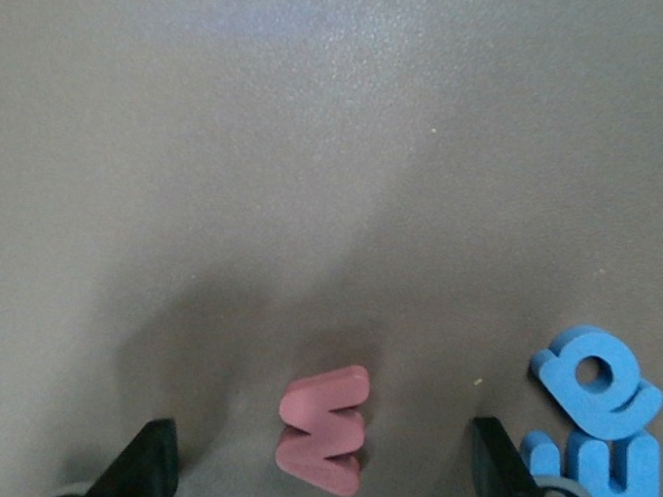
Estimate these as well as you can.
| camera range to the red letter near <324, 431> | 14.2 cm. |
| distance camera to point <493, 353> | 14.1 cm. |
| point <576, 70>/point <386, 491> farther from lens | Point <386, 491>. |
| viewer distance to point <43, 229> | 14.2 cm. |
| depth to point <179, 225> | 14.0 cm. |
